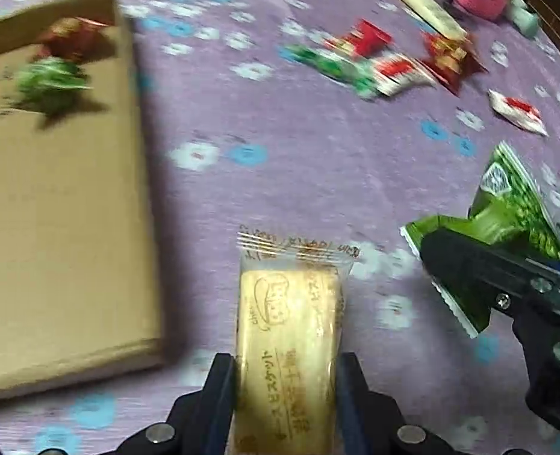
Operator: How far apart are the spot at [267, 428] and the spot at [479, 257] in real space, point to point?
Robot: 89 millimeters
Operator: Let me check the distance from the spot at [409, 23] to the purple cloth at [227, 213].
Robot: 318 millimeters
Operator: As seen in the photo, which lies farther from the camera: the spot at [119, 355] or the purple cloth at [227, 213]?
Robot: The purple cloth at [227, 213]
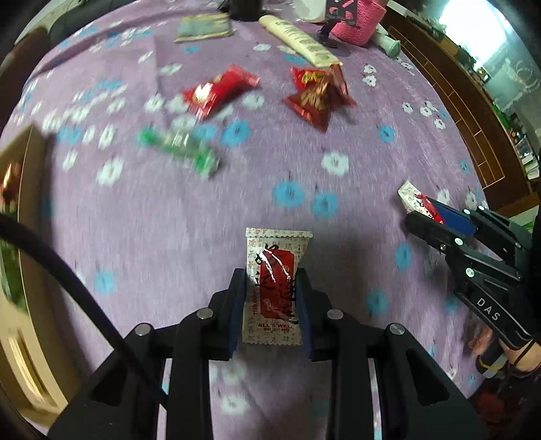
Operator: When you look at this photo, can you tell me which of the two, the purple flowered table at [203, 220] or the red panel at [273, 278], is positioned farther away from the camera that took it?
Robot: The purple flowered table
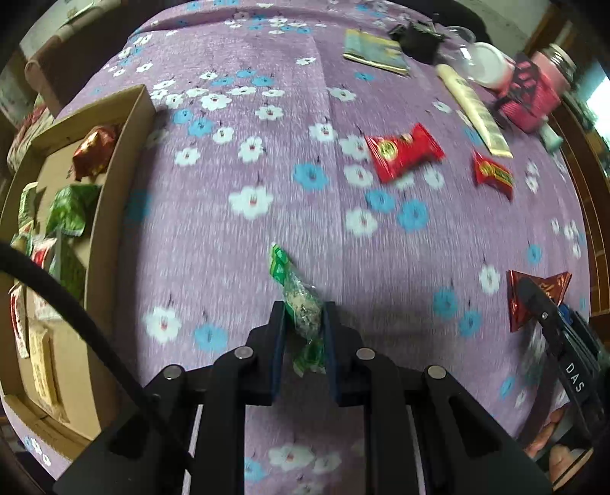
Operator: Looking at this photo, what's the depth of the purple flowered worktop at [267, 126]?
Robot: 154 millimeters
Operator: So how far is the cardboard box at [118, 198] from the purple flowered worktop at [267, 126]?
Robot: 118 millimeters
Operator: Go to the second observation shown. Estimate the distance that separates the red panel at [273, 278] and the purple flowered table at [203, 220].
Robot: 60 millimeters
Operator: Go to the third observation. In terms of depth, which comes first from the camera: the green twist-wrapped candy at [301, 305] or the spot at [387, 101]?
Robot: The green twist-wrapped candy at [301, 305]
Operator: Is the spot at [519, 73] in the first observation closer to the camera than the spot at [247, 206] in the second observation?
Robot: No
